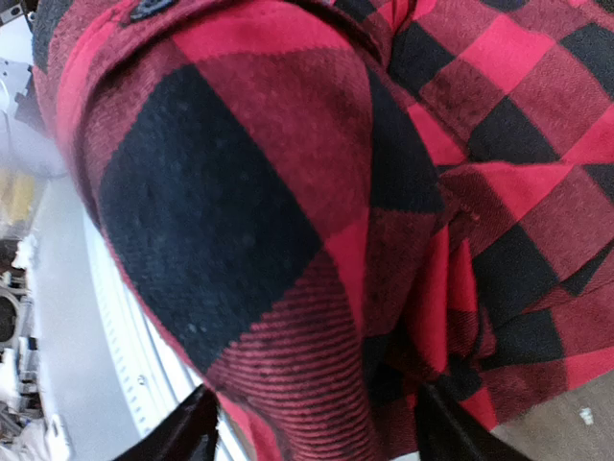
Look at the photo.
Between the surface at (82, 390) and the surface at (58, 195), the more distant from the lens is the surface at (58, 195).
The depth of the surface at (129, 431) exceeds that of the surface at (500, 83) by 0.122 m.
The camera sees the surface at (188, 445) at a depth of 0.066 m.
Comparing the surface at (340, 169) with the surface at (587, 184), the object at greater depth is the surface at (587, 184).
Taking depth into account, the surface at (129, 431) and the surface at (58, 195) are 0.504 m apart.
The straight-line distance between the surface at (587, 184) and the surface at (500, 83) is 0.065 m.
